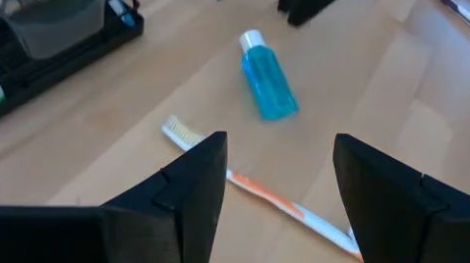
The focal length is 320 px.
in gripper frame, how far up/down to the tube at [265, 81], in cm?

Move the gripper 3.5 cm down.

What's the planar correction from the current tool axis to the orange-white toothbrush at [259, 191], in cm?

Shift 0.4 cm left and 9.7 cm down.

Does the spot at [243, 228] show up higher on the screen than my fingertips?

No.

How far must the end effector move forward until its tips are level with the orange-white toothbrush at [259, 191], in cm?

Approximately 10.1 cm.

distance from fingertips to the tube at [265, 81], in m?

The gap is 0.179 m.

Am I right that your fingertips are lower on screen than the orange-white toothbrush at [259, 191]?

No.

